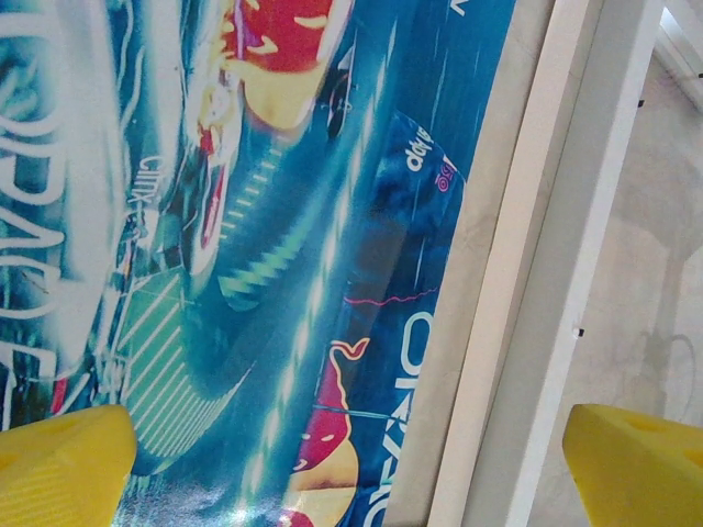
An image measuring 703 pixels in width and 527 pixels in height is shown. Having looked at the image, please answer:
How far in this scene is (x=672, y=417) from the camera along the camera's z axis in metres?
0.361

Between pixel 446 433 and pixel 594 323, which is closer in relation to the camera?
pixel 446 433

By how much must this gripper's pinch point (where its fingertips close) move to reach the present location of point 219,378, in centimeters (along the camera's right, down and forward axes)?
(-4.5, 0.4, 5.7)

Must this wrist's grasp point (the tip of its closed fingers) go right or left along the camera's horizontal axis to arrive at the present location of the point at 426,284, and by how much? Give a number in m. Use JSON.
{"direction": "right", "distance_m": 0.036}

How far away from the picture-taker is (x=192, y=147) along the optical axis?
0.138m

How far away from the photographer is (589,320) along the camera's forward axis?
27.7 centimetres

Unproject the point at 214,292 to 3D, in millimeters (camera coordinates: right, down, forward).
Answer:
(-44, 9, 146)

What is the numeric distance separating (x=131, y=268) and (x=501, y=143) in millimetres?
179

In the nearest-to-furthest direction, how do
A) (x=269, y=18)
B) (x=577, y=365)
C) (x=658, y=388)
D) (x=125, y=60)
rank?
(x=125, y=60), (x=269, y=18), (x=577, y=365), (x=658, y=388)

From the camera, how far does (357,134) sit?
169 mm

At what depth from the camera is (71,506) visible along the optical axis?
0.074 metres

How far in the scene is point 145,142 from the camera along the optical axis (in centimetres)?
13.1

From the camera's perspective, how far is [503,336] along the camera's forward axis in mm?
233

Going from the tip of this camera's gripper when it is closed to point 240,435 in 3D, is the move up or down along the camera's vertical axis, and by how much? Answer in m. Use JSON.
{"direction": "down", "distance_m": 0.027}

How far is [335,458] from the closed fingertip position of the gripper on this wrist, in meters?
0.097

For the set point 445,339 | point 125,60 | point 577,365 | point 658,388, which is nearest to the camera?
point 125,60

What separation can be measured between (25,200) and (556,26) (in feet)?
0.836

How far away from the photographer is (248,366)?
0.508 ft

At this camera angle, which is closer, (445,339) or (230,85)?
(230,85)

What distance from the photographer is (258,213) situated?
151 mm

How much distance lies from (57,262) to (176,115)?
0.056m

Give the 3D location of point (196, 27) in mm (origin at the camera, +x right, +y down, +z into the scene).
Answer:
(-47, -75, 135)

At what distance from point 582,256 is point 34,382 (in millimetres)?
238

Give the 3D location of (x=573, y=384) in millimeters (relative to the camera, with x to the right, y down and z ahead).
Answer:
(147, 77, 274)

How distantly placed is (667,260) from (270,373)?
0.324 meters

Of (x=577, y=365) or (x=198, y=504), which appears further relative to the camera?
(x=577, y=365)

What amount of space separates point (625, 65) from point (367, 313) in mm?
201
